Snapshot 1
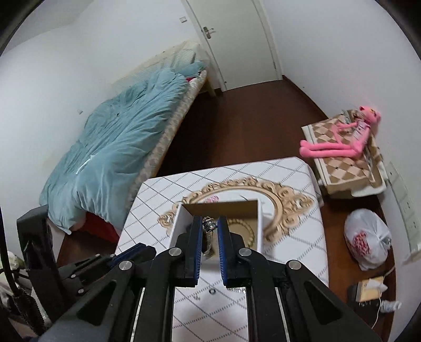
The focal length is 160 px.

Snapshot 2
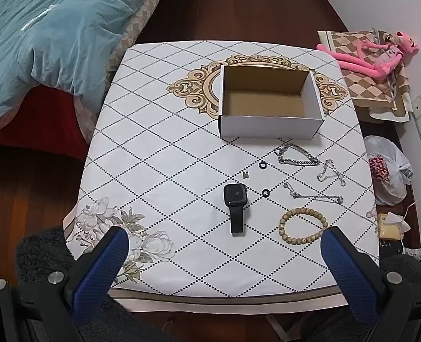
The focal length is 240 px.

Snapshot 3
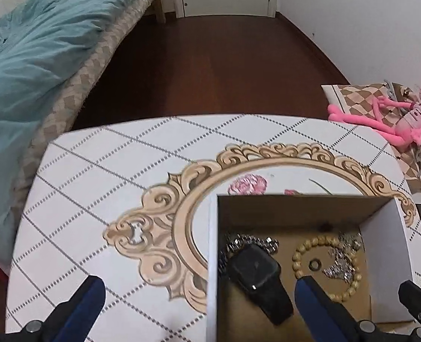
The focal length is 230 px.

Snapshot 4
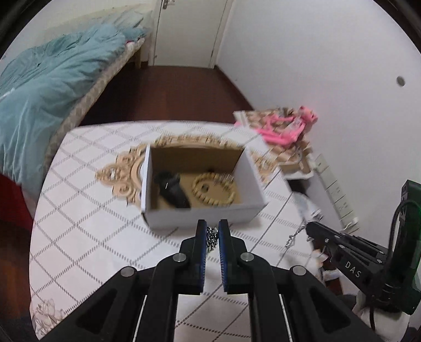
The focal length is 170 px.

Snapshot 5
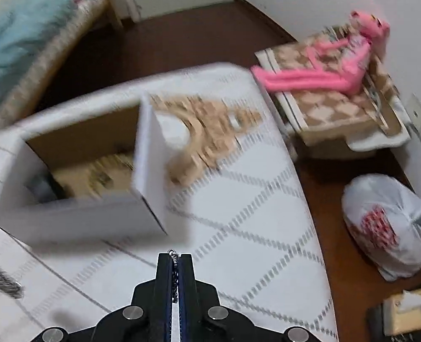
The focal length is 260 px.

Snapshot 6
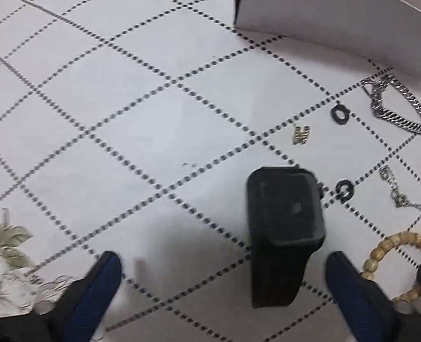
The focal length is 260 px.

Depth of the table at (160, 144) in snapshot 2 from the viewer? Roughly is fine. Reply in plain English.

Approximately 43 centimeters.

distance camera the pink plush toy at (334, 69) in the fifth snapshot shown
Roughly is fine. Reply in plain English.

That's 75 centimeters.

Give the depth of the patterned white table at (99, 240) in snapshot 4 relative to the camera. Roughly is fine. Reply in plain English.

21 centimeters.

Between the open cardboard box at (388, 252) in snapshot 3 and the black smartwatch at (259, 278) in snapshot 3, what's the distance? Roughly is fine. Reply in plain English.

Close to 14 centimeters.

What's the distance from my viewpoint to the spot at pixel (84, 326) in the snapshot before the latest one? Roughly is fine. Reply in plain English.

Close to 18 centimeters.

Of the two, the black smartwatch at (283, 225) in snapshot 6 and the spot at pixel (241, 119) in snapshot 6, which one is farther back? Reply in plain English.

The farther one is the spot at pixel (241, 119) in snapshot 6.

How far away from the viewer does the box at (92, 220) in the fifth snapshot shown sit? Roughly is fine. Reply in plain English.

It's roughly 20 centimeters from the lens.

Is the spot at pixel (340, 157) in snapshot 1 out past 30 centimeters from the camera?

Yes.

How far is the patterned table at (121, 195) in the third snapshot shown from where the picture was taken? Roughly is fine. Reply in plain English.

Close to 25 centimeters.

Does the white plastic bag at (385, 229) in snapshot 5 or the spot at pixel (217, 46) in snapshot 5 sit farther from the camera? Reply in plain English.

The spot at pixel (217, 46) in snapshot 5 is the farther one.

